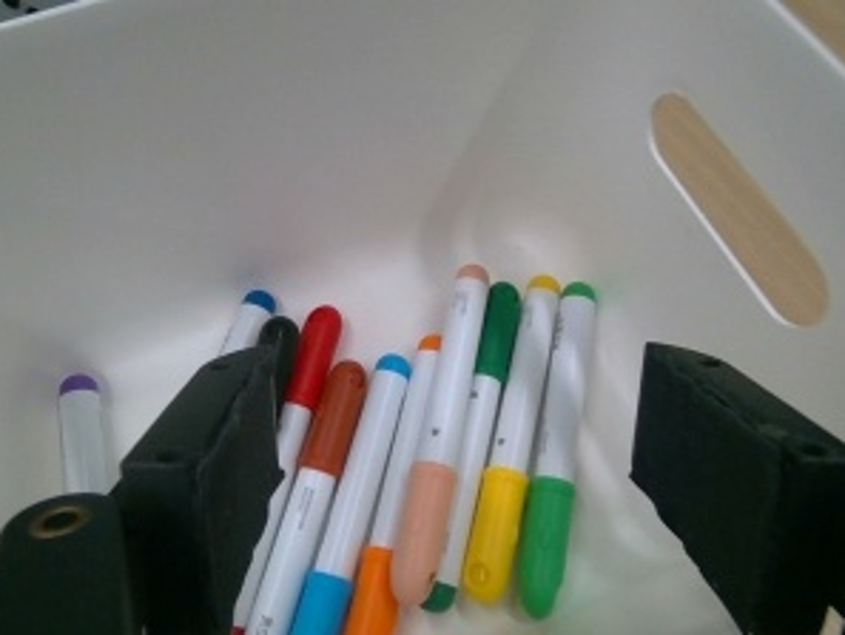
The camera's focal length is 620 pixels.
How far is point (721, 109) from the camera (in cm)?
17.2
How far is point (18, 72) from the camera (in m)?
0.158
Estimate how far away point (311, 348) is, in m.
0.247
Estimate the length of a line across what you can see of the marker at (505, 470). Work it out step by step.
Actual span ≈ 13.5 cm
Endpoints: (481, 598), (543, 277)
Span in the image = sqrt((543 - 481)^2 + (598 - 277)^2) = 327 px
